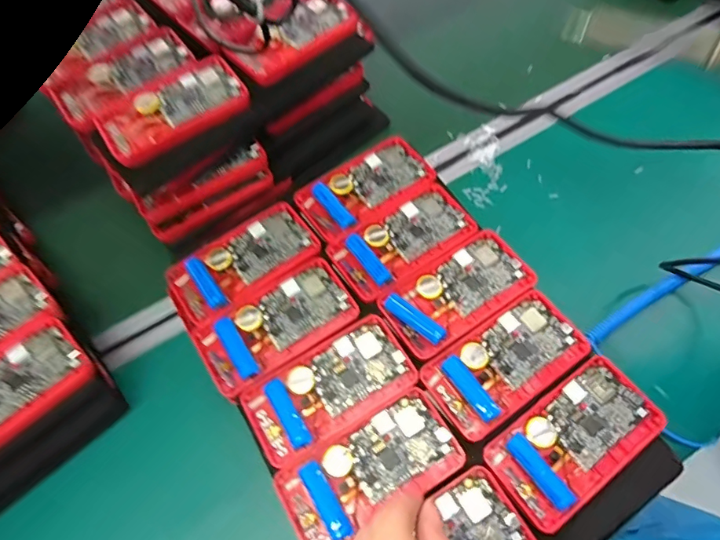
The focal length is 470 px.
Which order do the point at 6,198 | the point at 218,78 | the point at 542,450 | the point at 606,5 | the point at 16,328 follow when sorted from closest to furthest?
the point at 542,450 → the point at 16,328 → the point at 218,78 → the point at 6,198 → the point at 606,5

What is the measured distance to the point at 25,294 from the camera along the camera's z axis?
14.79 inches

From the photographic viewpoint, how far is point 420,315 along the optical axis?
35.5 centimetres

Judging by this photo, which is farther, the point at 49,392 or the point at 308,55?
the point at 308,55

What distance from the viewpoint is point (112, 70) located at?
41.7 cm

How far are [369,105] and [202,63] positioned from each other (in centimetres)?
17.2

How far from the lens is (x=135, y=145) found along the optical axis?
37.8 centimetres

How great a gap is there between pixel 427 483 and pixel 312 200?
9.72 inches

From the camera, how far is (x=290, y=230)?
40.5 centimetres

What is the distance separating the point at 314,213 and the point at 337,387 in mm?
155

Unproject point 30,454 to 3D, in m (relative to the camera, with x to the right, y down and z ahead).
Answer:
(-0.243, 0.136, 0.344)

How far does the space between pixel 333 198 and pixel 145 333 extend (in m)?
0.22

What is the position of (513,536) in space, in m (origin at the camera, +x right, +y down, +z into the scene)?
(0.097, 0.170, 0.298)

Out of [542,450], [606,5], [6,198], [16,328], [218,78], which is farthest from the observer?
[606,5]

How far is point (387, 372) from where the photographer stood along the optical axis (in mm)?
349

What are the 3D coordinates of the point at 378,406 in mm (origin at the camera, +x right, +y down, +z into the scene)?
(13, 99, 338)

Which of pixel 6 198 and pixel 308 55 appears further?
pixel 6 198

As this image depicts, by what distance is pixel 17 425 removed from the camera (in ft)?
1.05

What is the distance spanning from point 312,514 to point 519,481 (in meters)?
0.14

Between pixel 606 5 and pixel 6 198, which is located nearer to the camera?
pixel 6 198

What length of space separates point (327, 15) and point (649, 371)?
1.620ft

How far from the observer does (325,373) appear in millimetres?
349

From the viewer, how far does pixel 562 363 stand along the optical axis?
13.70 inches
